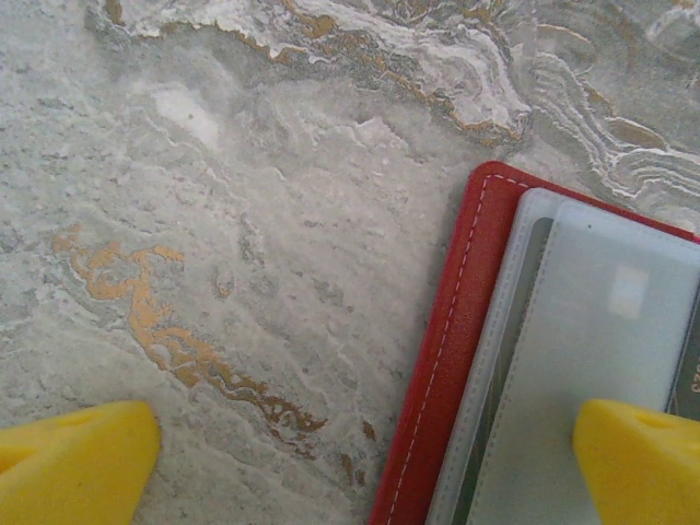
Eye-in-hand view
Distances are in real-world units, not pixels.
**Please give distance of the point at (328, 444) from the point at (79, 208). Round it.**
8 centimeters

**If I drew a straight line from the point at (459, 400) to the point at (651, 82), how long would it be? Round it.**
9 centimeters

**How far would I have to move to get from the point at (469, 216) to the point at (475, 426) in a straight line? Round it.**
5 centimeters

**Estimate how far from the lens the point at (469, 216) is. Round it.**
10 centimeters

